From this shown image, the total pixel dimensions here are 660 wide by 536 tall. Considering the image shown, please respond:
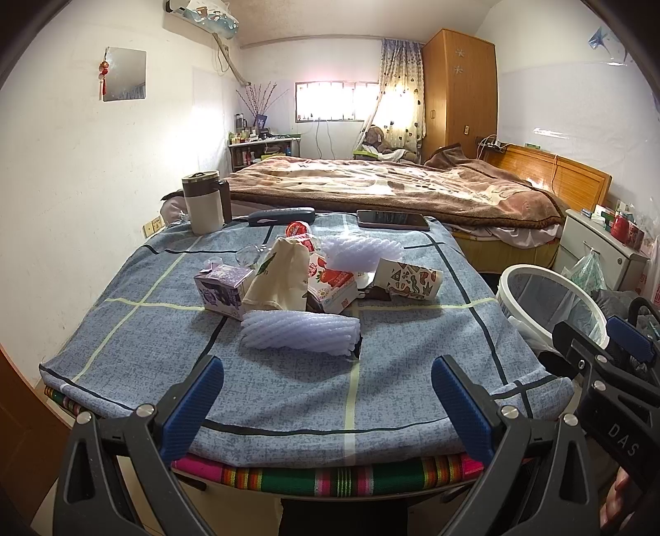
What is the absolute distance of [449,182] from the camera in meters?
1.449

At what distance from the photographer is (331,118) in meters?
2.508

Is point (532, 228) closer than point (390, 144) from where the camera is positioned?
Yes

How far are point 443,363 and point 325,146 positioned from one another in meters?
3.084

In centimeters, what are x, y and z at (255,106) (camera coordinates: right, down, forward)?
(-84.5, -211.4, 239.8)

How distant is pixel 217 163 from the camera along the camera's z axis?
2168 millimetres

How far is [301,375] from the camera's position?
0.221 metres

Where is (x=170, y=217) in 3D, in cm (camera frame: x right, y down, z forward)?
(-57.9, -25.0, 79.3)

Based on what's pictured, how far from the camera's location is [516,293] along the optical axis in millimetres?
402

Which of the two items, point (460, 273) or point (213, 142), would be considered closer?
point (460, 273)

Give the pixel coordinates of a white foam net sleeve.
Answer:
(298, 332)

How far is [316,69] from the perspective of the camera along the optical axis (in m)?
2.164

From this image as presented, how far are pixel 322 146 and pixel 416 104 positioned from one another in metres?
1.229

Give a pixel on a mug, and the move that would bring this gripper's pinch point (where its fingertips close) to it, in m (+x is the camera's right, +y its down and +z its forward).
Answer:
(204, 202), offset (-0.256, -0.208, 0.343)

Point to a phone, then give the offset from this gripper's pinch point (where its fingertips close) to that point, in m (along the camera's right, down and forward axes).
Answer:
(392, 219), offset (0.147, -0.180, 0.412)

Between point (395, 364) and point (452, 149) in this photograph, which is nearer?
point (395, 364)

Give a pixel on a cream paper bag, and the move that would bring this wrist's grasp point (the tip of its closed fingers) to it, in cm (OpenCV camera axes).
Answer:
(280, 276), offset (-5.1, -4.4, 14.9)

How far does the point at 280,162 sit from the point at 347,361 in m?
1.853

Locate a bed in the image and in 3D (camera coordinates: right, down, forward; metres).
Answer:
[392, 185], at (0.320, -0.481, 1.142)

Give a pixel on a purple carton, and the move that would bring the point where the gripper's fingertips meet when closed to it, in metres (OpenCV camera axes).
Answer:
(222, 288), offset (-0.114, -0.030, 0.134)

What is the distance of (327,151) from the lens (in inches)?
107.00

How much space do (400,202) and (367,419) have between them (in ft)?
2.757

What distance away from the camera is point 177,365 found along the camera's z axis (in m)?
0.220
